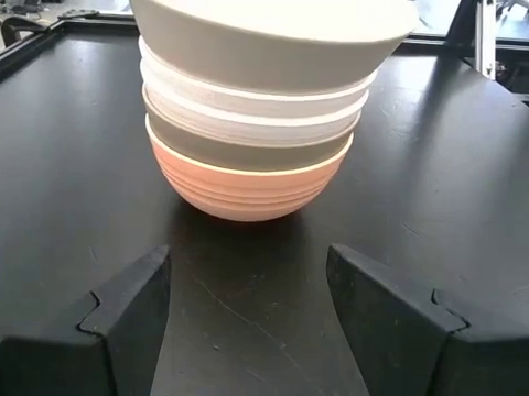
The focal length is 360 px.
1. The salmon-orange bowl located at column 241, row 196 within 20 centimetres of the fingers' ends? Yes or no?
yes
